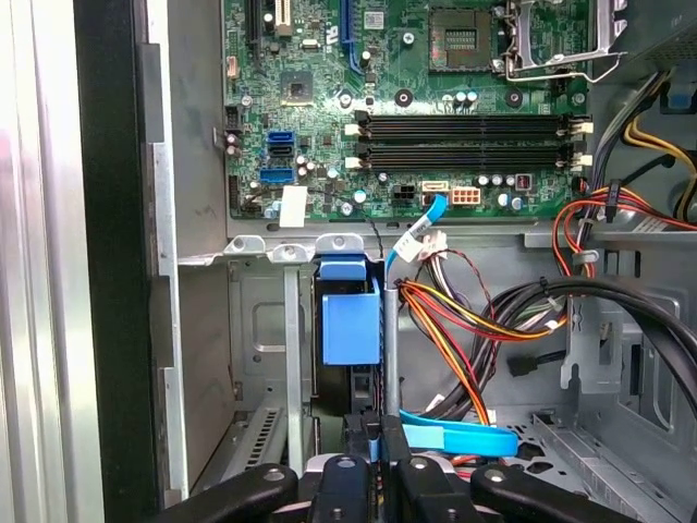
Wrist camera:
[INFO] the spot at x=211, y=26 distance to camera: 27 cm
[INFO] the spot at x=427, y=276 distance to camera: 31 cm
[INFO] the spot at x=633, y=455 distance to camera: 25 cm
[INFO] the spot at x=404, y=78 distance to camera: 29 cm
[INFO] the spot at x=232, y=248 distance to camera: 16 cm
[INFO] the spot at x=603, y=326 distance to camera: 26 cm
